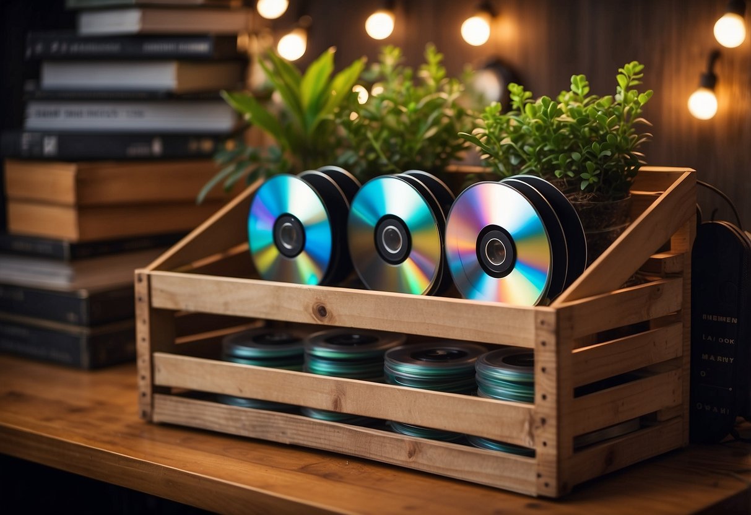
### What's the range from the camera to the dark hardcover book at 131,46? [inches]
65.1in

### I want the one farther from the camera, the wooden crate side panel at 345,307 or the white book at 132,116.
the white book

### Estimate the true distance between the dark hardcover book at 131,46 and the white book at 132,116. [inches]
3.4in

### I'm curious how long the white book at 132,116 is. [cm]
25.9cm

